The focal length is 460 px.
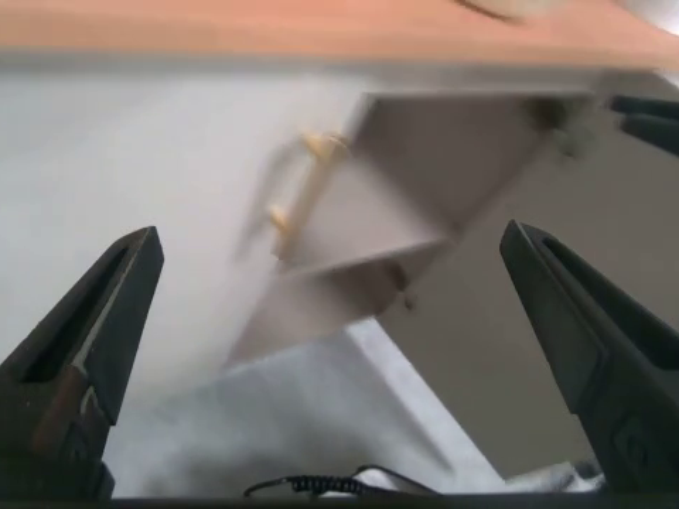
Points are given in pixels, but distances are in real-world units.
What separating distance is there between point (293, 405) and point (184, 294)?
0.54 m

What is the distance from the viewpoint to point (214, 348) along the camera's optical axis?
641 mm

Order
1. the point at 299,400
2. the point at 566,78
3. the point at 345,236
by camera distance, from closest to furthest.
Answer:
the point at 566,78, the point at 345,236, the point at 299,400

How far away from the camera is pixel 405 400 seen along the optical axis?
103.3 centimetres

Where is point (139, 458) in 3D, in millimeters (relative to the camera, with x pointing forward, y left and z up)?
(739, 334, -342)

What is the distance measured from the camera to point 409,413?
1020mm

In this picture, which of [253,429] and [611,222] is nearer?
[611,222]

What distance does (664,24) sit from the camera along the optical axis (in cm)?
54.6

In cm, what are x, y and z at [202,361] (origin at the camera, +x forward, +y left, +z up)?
(66.2, 20.1, -15.7)

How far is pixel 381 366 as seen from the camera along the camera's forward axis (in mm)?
1050

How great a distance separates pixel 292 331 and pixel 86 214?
1.993ft

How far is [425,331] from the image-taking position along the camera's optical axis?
882 mm

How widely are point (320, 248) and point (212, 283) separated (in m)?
0.20

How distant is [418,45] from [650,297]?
20.87 inches

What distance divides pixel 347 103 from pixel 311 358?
736 mm

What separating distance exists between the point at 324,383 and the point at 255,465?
0.22 metres

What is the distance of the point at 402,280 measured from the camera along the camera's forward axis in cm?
88.4

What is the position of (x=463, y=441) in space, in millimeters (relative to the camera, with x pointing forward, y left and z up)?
(1049, -273, -418)

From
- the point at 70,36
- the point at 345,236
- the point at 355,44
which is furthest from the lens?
the point at 345,236

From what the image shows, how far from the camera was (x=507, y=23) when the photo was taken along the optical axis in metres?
0.33

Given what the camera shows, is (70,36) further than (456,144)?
No

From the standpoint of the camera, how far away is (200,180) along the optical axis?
0.31m
